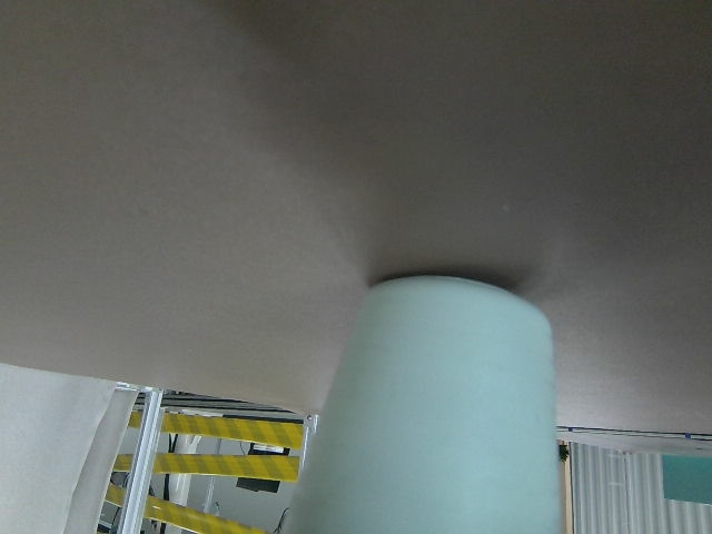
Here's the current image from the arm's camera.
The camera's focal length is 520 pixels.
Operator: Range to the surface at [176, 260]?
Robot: 161 mm
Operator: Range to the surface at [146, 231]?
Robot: 140 mm
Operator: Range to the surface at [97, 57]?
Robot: 74 mm
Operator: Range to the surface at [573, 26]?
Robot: 60 mm
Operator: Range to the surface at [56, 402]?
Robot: 1160 mm
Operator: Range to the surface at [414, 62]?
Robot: 69 mm
